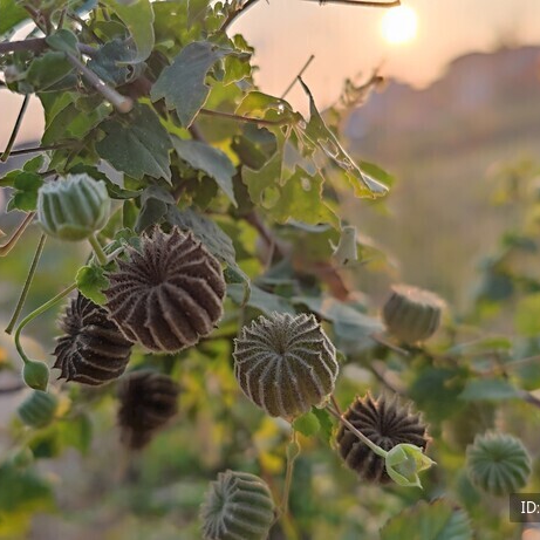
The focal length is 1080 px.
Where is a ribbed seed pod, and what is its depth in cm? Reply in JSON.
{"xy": [168, 293], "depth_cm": 20.3}
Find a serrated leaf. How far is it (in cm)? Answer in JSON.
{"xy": [188, 80], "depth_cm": 21.2}
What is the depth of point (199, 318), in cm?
20.6
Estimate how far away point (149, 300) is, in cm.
20.3
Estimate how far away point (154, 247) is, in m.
0.207
